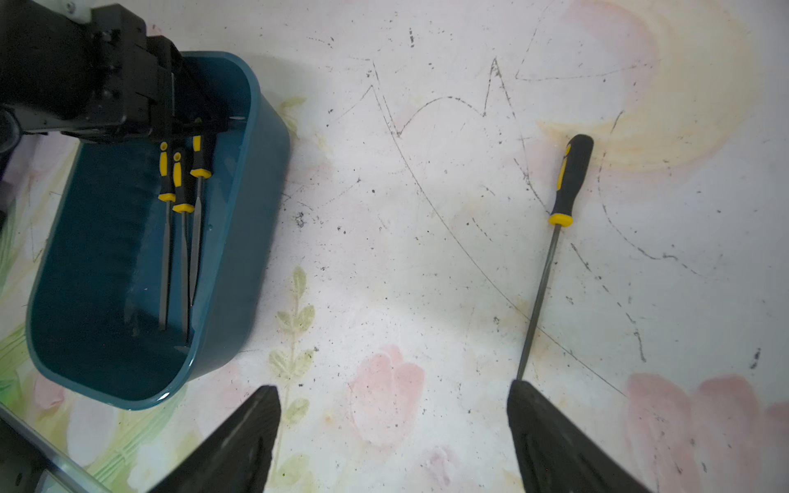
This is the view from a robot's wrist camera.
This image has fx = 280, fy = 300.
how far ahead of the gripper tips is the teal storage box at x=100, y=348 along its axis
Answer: 10.7 centimeters.
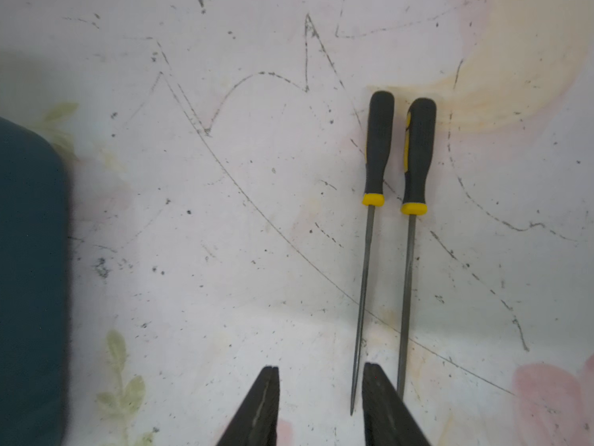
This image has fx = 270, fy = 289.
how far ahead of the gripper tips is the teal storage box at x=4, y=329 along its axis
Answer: 3.8 centimeters.
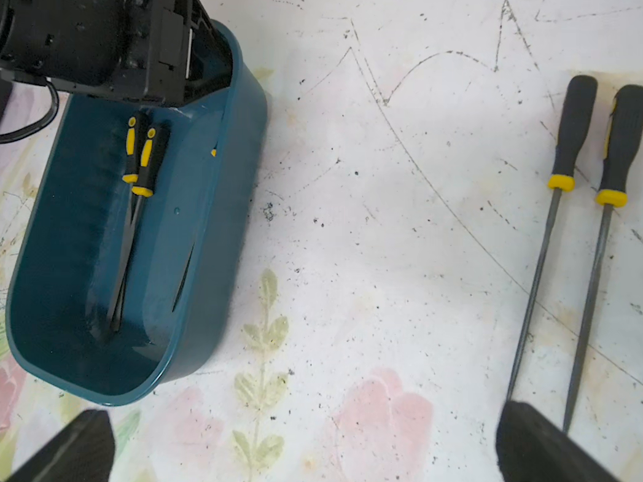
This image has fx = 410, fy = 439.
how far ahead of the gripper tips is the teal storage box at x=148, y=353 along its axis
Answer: 16.8 centimeters.
